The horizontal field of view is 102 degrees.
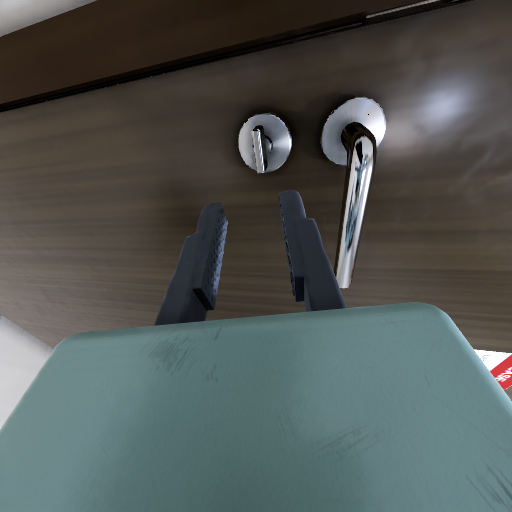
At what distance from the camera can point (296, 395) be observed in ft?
0.107

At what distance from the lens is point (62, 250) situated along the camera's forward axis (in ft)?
1.265

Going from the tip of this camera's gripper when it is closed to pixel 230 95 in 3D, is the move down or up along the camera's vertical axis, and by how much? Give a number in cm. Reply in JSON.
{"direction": "up", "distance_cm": 10.6}

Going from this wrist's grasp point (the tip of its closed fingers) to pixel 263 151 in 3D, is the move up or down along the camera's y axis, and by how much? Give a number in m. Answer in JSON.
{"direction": "up", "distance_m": 0.052}

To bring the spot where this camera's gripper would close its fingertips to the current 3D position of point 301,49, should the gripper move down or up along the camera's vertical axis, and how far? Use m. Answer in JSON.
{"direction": "up", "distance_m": 0.120}

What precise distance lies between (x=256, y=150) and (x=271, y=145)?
22 mm

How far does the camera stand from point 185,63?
0.182 m

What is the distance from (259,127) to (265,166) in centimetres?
3.1

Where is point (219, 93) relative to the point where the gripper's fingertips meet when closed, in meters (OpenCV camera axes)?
(-0.030, -0.108, 0.055)

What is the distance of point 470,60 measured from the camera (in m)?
0.144

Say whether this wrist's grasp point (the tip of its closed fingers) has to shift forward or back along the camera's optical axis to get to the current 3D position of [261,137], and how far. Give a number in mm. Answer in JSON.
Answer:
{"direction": "forward", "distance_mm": 39}

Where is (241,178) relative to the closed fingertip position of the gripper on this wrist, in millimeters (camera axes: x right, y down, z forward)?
(-14, -49, 100)

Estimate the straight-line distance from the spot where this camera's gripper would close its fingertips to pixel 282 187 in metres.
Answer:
0.109

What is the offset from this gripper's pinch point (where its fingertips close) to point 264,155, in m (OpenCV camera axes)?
(0.010, -0.050, 0.051)

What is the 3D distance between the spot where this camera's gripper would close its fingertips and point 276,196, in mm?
113

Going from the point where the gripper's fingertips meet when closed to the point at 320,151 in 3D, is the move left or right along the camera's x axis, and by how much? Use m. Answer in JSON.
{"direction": "right", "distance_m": 0.065}

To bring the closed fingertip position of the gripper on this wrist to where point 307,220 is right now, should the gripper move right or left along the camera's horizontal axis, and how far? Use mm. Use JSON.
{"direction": "right", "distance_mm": 25}

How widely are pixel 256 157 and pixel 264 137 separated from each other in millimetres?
20

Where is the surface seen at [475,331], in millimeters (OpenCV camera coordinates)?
(330, 114, 308)

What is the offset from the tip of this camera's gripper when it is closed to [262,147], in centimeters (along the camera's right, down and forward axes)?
(0.8, -5.4, 4.3)
